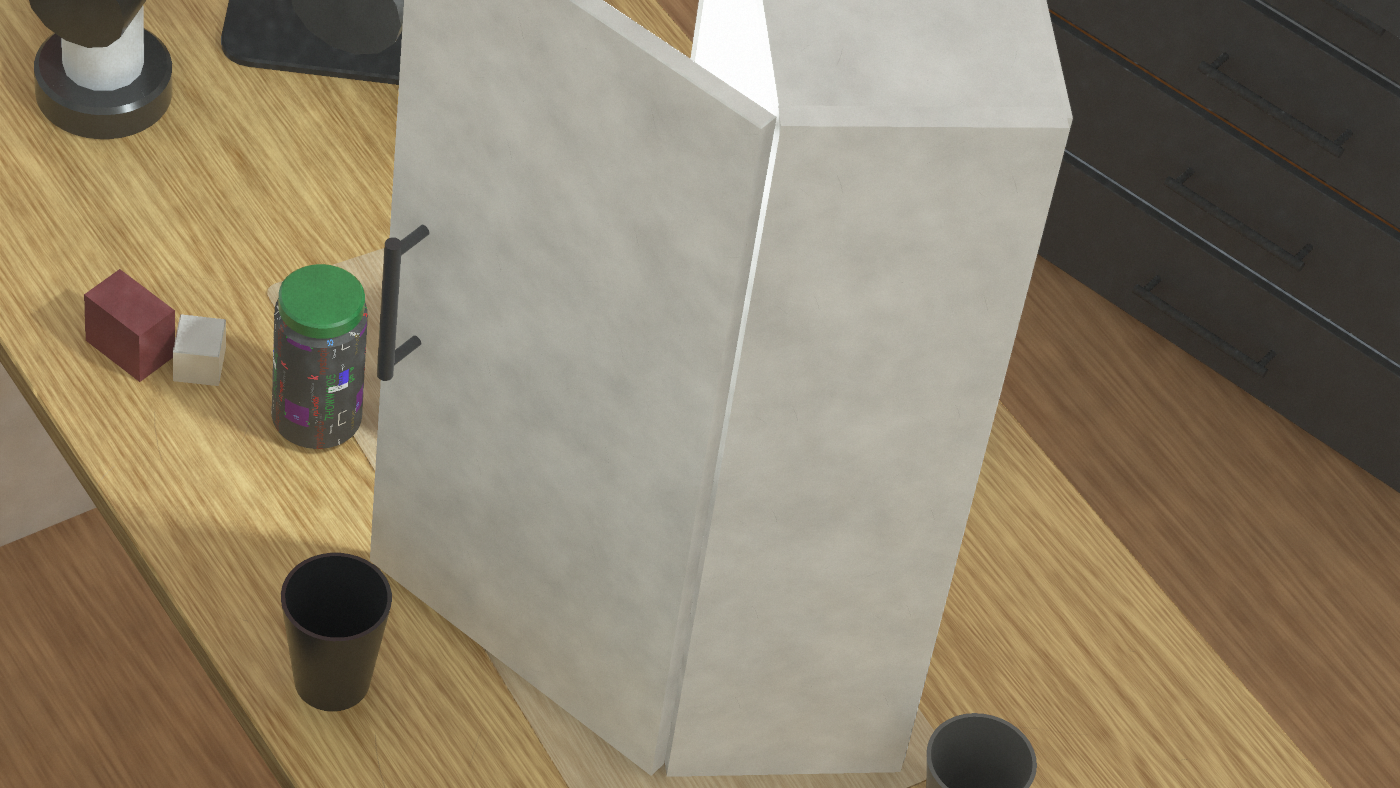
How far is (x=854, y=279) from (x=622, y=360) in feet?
0.606

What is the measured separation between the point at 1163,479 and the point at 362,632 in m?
1.509

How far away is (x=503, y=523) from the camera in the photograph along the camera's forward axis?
2448mm

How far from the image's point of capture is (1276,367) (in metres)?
3.796

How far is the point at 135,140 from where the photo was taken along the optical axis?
9.347 feet

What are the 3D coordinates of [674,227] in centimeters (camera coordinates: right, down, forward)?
(-1.5, -9.8, 213.0)

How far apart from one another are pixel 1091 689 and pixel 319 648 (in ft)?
1.835

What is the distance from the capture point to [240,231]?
9.183 feet

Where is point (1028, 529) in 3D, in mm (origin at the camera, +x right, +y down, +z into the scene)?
(243, 100, 2691)

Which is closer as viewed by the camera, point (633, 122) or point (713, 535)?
point (633, 122)

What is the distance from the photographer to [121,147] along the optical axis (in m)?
2.843

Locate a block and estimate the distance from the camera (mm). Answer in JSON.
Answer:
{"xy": [199, 350], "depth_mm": 2672}

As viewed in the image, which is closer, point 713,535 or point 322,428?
point 713,535

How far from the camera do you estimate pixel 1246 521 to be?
3.751 metres

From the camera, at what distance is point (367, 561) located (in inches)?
97.80

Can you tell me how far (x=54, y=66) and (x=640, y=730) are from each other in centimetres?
76.3

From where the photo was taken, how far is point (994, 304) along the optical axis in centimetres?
215.9

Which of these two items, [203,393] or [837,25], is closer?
[837,25]
